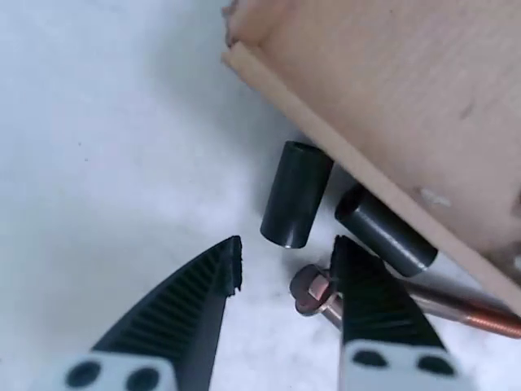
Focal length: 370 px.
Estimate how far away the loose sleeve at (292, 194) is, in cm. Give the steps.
True span ≈ 2.0 cm
Opposite edges: (271, 187), (319, 203)
Apparent span = √((319 - 271)² + (203 - 187)²) = 51 px
Depth = focal length × true span / apparent span = 370 × 2.0 / 51 = 14.5 cm
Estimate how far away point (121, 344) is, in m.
0.08
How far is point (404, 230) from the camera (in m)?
0.14
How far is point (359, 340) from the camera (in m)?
0.08
